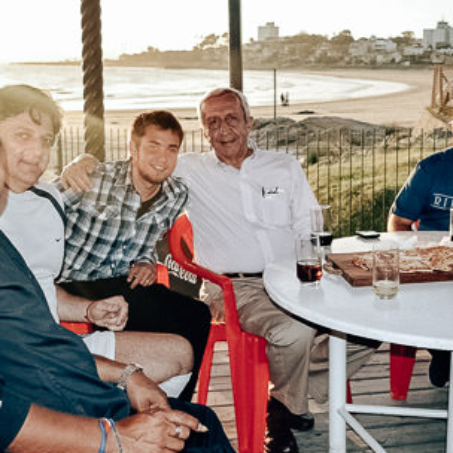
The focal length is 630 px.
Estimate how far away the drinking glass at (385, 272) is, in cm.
199.5
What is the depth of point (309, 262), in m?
2.18
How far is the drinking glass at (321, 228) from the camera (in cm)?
237.1
